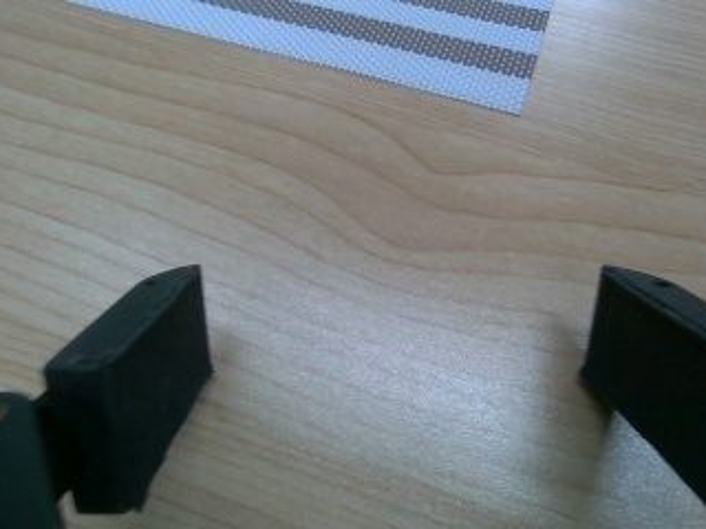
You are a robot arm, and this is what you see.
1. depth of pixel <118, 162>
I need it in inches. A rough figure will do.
Its depth is about 5 in.
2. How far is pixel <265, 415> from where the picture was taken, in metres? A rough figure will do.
Estimated at 0.10 m.
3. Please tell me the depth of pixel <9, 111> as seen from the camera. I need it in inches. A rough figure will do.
Its depth is about 5 in.
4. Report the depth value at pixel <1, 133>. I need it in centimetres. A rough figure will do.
Close to 13 cm.
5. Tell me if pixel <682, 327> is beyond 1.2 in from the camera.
yes
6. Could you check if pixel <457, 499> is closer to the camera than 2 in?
no
